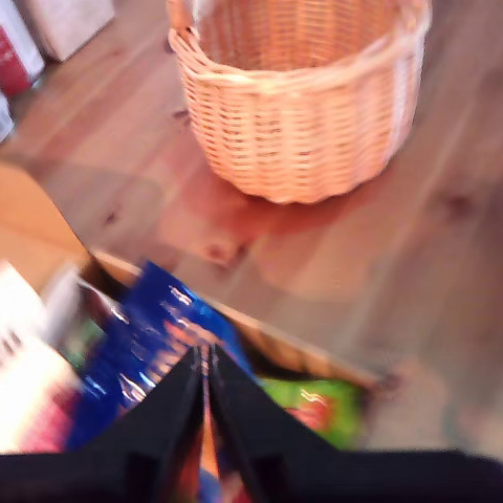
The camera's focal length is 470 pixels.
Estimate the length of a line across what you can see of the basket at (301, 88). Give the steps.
True size: about 16.0 cm
Edge pixels: (188, 101), (416, 101)
Size in pixels = 416 - 188 = 228 px
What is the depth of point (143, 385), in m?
0.256
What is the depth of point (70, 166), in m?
0.501
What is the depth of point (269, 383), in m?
0.262
